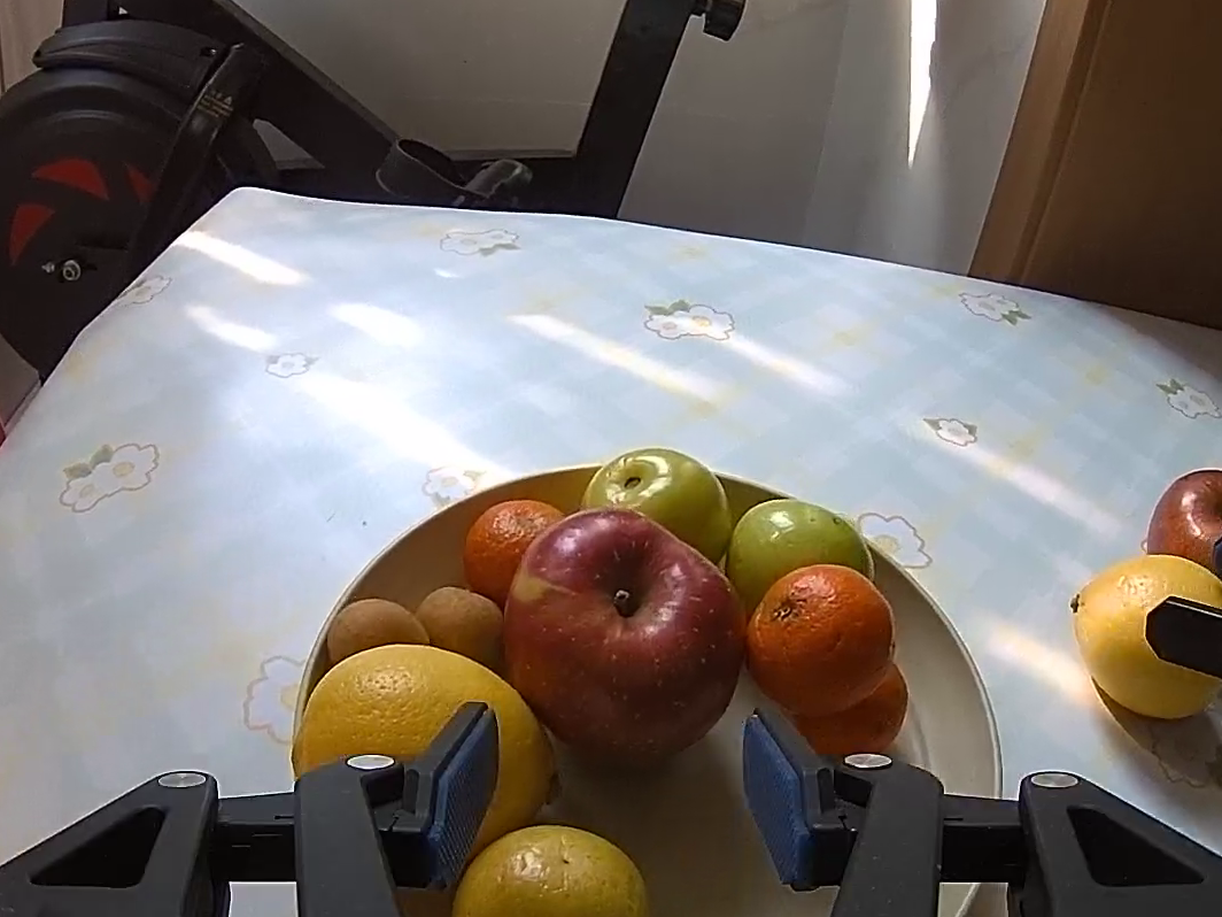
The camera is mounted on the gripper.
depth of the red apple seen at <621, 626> Estimated at 20.0 centimeters.
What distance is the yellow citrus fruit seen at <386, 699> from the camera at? 18.3 centimeters.
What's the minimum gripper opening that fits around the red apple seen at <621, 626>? About 6.1 centimeters across.
